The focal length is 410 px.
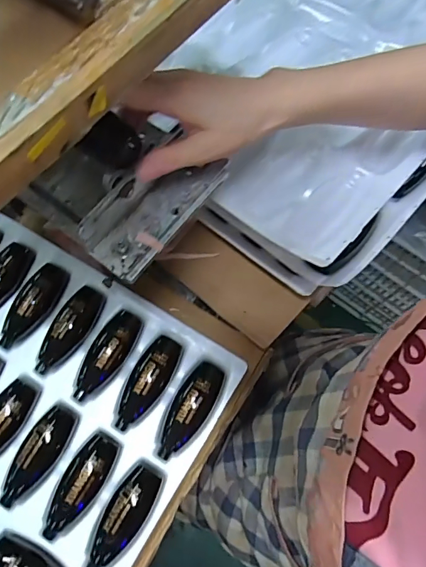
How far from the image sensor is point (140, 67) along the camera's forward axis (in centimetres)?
19.5

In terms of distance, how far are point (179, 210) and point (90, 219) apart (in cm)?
8.0

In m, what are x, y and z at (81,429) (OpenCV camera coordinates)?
(-0.136, 0.149, 0.391)

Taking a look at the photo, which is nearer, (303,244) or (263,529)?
(303,244)

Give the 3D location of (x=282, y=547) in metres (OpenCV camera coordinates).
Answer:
(0.068, 0.286, 0.441)

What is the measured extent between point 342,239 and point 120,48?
0.889ft

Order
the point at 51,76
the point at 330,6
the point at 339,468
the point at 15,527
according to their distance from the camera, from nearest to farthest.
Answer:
the point at 51,76, the point at 339,468, the point at 15,527, the point at 330,6

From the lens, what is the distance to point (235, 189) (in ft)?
1.355

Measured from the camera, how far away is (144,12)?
192mm

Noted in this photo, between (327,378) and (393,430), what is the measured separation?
0.210m

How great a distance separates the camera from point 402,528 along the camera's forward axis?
212 mm

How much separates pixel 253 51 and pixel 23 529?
0.562m

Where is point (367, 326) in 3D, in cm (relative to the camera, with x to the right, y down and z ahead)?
(47.8, 14.8, 141.7)

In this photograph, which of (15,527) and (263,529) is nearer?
(15,527)

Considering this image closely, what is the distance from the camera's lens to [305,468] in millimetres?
353

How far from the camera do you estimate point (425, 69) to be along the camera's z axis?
353 millimetres

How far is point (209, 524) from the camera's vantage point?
1.837ft

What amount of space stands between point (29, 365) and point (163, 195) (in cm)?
23.1

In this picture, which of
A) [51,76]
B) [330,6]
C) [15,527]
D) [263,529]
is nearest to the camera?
[51,76]

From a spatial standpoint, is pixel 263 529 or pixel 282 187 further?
pixel 263 529

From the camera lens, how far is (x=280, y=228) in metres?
0.401

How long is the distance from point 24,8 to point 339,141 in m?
0.320

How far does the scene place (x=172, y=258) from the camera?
0.485 m
